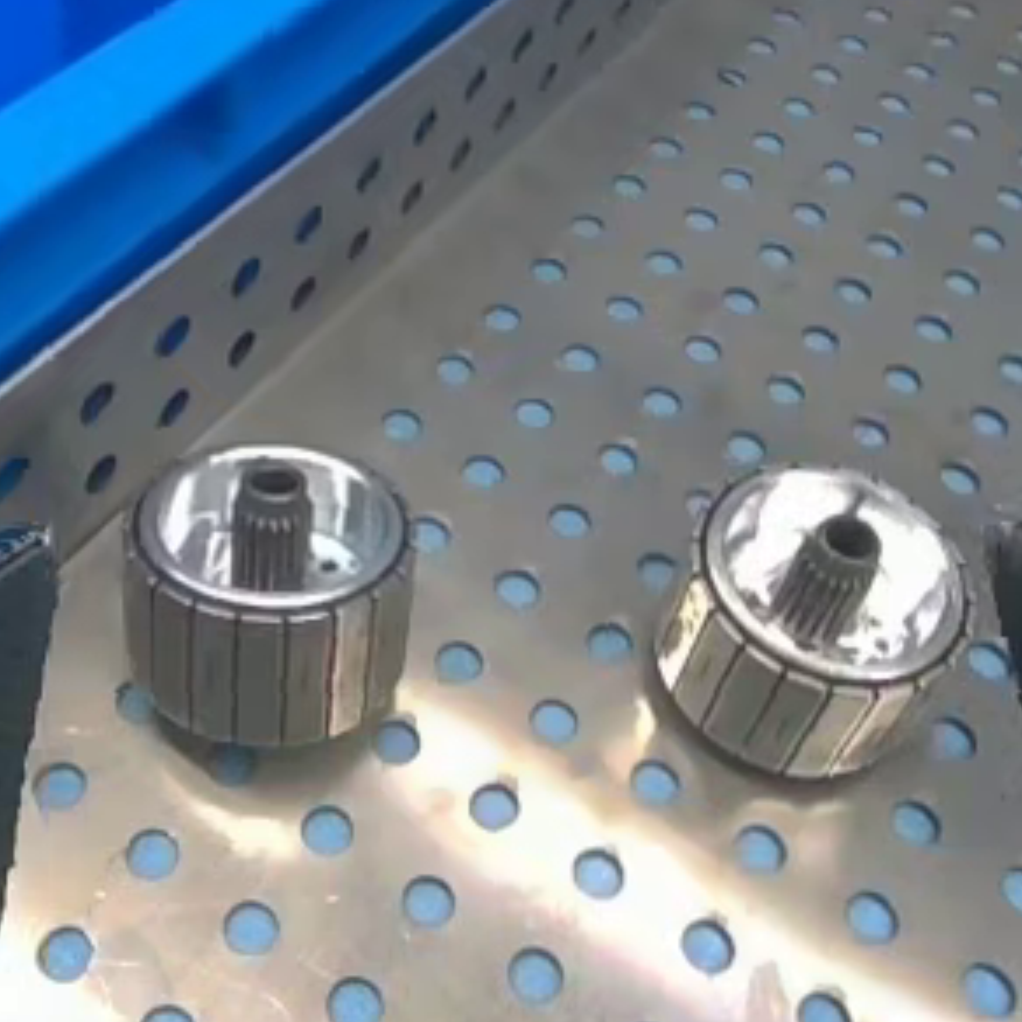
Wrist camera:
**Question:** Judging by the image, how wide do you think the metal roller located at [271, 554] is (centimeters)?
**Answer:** Approx. 3.6 cm

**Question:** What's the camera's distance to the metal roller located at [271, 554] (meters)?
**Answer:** Approx. 0.171 m

